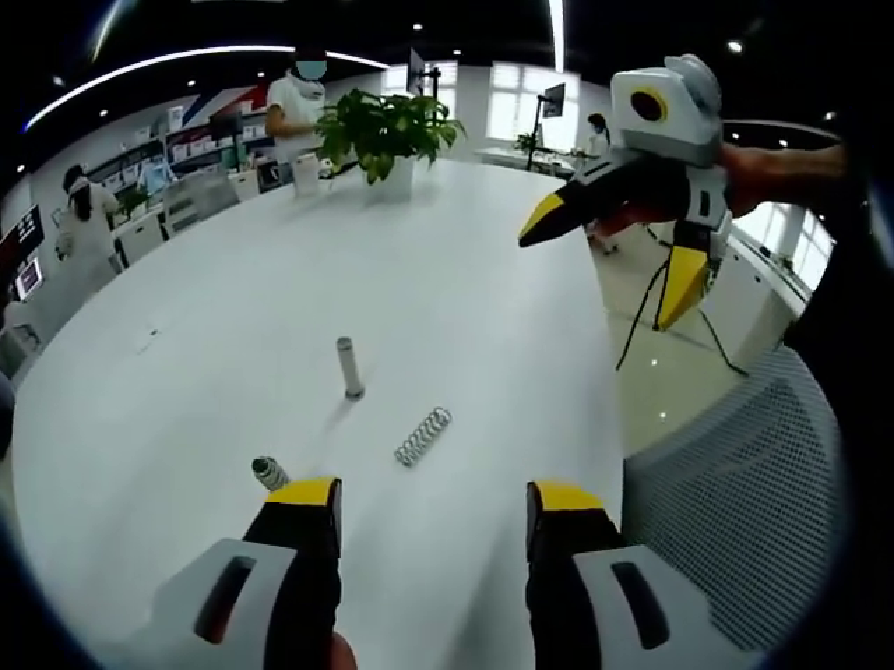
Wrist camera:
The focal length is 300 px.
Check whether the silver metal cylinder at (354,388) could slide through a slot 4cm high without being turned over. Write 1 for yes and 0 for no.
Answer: 0
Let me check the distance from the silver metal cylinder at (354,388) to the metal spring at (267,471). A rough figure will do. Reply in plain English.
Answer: Roughly 11cm.
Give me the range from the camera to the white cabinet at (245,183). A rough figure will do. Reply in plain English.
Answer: Roughly 222cm from the viewpoint.
